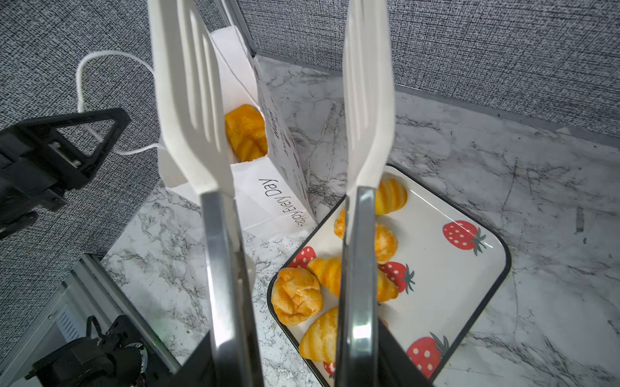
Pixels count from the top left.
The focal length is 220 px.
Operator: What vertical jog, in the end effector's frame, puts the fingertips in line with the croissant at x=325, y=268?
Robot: The up/down offset of the croissant at x=325, y=268 from the tool axis, in the end effector's frame, is 7.7 inches down.
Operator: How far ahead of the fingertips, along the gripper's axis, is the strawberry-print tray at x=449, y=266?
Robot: Around 8.3 inches to go.
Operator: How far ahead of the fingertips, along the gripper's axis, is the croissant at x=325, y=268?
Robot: Around 8.6 inches to go.
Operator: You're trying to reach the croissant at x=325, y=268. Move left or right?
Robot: Right, as far as I can tell.
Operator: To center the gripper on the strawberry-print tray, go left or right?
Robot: I'd say right.
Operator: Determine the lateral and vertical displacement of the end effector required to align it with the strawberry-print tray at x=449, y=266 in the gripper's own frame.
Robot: Move 9.5 inches to the right and 7.3 inches down.
